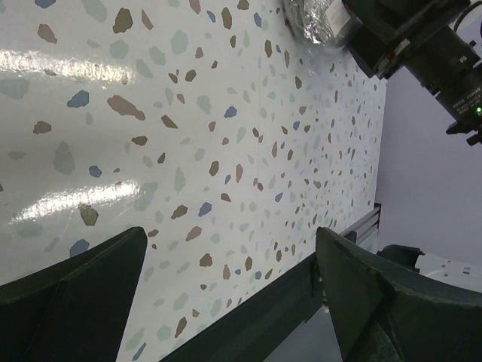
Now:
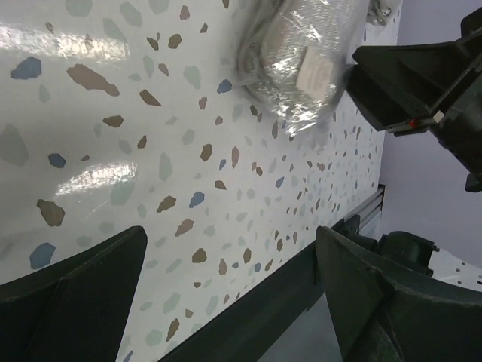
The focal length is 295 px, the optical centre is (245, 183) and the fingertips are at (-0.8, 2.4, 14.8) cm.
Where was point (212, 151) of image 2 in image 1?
[219, 167]
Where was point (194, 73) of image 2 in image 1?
[205, 101]
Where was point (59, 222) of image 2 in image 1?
[93, 222]
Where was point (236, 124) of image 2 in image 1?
[240, 144]
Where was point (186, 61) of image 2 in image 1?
[199, 91]
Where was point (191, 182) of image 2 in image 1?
[200, 194]
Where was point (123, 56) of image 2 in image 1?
[150, 88]
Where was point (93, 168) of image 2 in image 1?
[122, 179]
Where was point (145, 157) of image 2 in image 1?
[163, 171]
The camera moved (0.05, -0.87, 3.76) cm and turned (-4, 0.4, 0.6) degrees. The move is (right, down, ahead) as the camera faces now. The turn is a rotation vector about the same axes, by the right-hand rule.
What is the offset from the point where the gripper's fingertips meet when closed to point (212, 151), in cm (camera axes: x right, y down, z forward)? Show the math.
Match in image 1: (219, 167)
Lens distortion: small
Corrected for the turn = (219, 167) rotated by (4, -0.4, -0.6) degrees = (216, 147)
Disparity in x = 216 - 212 = 4 px, too small to triangulate
Depth by eye ~ 26.3 cm
Right of the camera = (x - centre x) * depth / focal length = (212 - 245) * 26.3 / 295 = -2.9 cm
Down from the camera = (y - centre y) * depth / focal length = (151 - 183) * 26.3 / 295 = -2.9 cm
From the fingertips = (right, down, depth) - fingertips = (-2.9, -2.9, 26.3) - (-0.8, 2.4, 14.8) = (-2.1, -5.3, 11.5) cm
If I closed now, would that point be between the fingertips? no
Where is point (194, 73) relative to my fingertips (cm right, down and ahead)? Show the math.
Match in image 1: (205, 101)
Lens distortion: small
Corrected for the turn = (205, 101) rotated by (4, -0.4, -0.6) degrees = (201, 79)
Disparity in x = 201 - 194 = 7 px, too small to triangulate
Depth by eye ~ 23.2 cm
Right of the camera = (x - centre x) * depth / focal length = (194 - 245) * 23.2 / 295 = -4.0 cm
Down from the camera = (y - centre y) * depth / focal length = (73 - 183) * 23.2 / 295 = -8.7 cm
From the fingertips = (right, down, depth) - fingertips = (-4.0, -8.7, 23.2) - (-0.8, 2.4, 14.8) = (-3.2, -11.1, 8.4) cm
If I closed now, would that point be between the fingertips? no
